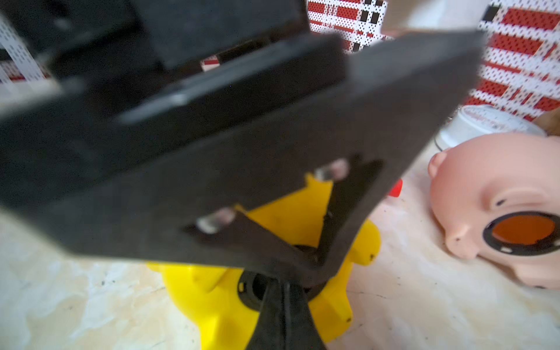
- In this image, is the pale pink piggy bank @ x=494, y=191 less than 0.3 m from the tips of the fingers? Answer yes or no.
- yes
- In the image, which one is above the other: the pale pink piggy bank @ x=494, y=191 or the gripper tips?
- the pale pink piggy bank @ x=494, y=191
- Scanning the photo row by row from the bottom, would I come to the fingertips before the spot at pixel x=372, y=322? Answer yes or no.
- no
